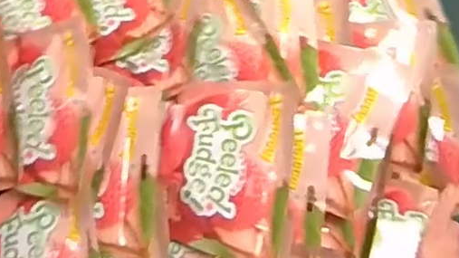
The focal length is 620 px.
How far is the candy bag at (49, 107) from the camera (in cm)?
55.0
